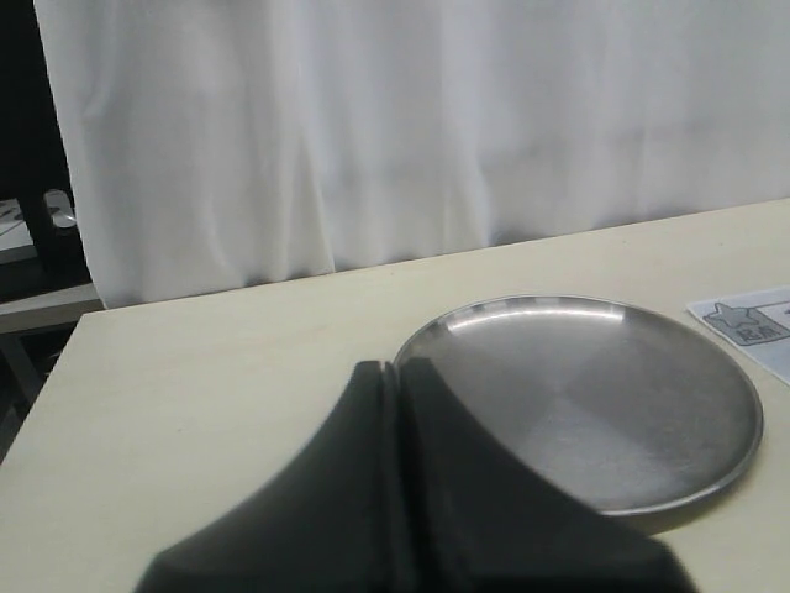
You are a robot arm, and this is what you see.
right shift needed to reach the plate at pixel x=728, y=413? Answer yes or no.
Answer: Yes
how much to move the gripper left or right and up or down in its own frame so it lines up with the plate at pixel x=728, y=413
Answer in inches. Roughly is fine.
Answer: Right: 9 in, down: 6 in
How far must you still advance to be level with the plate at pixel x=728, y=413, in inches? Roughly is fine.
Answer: Approx. 10 in
